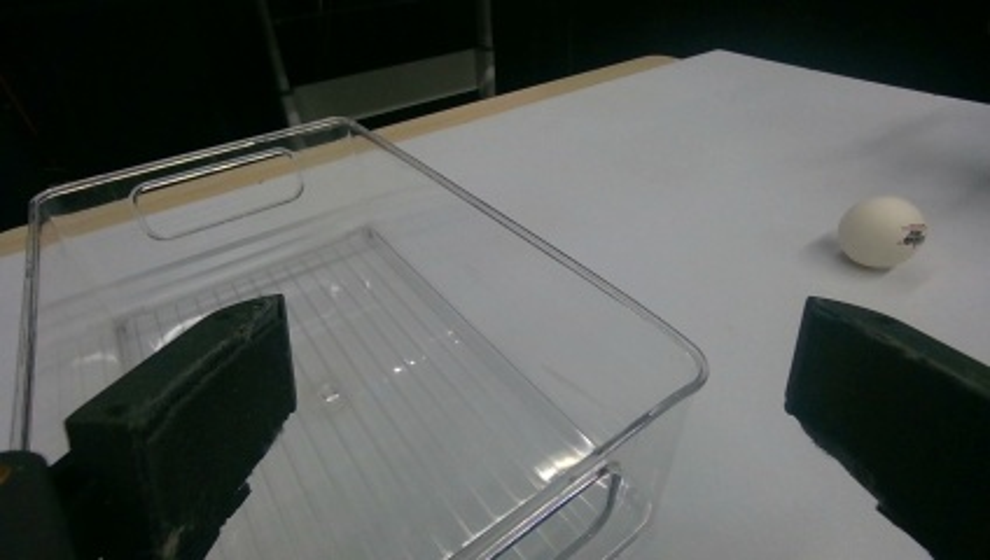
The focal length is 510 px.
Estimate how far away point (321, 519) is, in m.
0.191
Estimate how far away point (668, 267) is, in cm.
31.1
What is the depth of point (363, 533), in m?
0.186
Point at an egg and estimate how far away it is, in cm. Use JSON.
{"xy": [883, 232], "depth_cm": 27.2}
